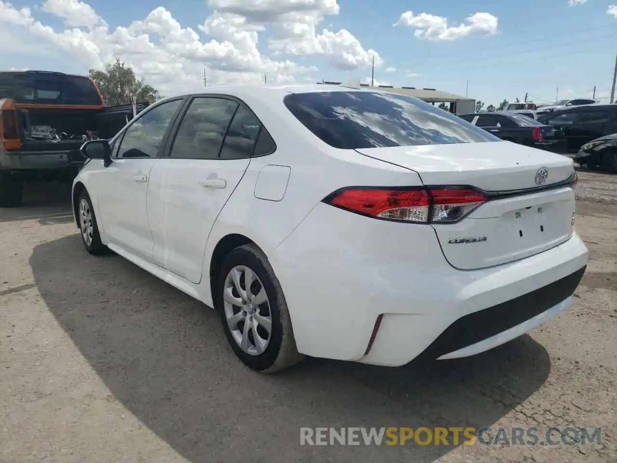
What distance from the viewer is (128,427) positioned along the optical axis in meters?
2.49

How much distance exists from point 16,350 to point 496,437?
2.91 m

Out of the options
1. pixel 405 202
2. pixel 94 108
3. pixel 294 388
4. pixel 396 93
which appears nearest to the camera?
pixel 405 202

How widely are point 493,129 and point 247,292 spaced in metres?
13.1

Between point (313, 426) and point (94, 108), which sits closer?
point (313, 426)

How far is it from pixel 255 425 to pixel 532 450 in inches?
50.9

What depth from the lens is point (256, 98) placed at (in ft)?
10.1

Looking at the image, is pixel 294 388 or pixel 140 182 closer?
pixel 294 388

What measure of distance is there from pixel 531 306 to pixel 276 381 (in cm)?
142

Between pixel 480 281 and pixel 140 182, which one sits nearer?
pixel 480 281

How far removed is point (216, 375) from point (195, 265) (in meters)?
0.74

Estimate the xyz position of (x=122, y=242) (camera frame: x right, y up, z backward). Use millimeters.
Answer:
(-1621, -94, -4414)

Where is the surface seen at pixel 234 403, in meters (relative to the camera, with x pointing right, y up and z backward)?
(-0.39, -0.91, -2.67)

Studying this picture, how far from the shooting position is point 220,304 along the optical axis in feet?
10.3

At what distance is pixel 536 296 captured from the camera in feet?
8.35

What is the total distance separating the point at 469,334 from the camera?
2.30 metres

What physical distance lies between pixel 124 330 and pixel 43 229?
12.1 ft

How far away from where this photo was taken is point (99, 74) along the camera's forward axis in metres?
58.6

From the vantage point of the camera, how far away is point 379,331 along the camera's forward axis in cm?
228

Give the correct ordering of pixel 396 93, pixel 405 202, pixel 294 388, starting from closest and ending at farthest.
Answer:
pixel 405 202, pixel 294 388, pixel 396 93

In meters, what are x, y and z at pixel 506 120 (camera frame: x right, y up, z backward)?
(5.59, 3.12, -14.30)

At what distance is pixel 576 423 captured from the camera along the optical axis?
2.48m

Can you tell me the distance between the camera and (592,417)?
2518 mm
